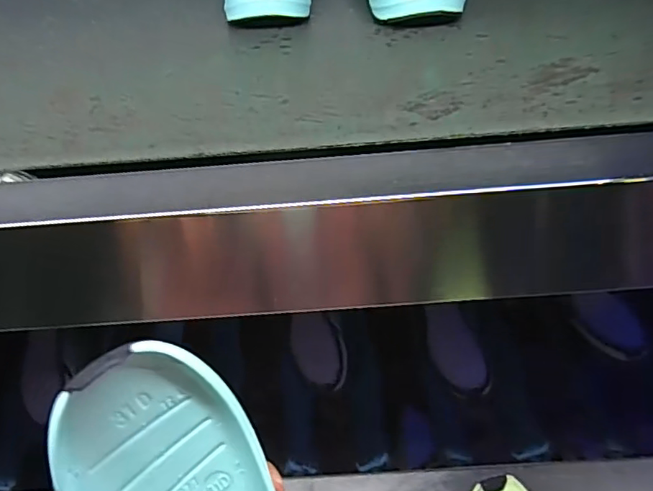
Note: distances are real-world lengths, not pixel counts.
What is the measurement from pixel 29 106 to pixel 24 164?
0.07 m

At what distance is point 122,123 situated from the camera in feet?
1.18

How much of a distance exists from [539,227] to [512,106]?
398 millimetres

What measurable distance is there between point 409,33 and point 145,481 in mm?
383

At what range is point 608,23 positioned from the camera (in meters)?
0.46

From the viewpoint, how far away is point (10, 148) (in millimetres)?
335

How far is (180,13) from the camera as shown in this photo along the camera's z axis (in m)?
0.49

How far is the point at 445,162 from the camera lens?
0.32 meters

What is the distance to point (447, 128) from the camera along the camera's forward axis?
349mm

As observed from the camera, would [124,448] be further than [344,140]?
No

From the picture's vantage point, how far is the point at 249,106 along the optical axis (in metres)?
0.37

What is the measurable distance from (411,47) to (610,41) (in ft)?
0.49

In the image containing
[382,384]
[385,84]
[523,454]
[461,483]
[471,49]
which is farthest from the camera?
[382,384]

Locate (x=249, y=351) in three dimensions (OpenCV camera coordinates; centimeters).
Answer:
(-11.9, 16.2, 79.9)

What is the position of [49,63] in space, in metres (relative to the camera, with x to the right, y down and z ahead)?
(-0.229, -0.150, 0.423)

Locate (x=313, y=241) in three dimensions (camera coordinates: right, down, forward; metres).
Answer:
(-0.021, -0.005, 0.736)

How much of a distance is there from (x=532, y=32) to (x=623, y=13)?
87mm

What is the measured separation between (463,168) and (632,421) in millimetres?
578

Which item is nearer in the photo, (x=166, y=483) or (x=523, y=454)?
(x=166, y=483)

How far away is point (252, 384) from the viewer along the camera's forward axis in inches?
31.04

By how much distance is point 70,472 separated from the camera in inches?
8.46

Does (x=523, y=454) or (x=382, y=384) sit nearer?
(x=523, y=454)

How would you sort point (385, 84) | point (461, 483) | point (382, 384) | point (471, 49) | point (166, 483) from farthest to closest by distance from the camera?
1. point (382, 384)
2. point (461, 483)
3. point (471, 49)
4. point (385, 84)
5. point (166, 483)
